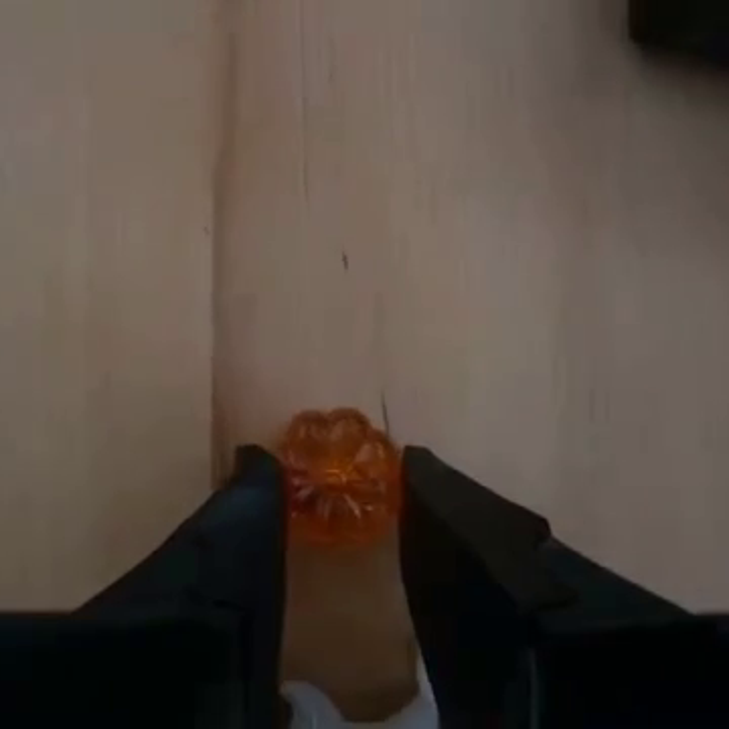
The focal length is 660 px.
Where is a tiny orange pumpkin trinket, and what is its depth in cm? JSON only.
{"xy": [339, 454], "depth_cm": 11.0}
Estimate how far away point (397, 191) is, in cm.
12.6
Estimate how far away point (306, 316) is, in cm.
12.0
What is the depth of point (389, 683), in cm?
11.3
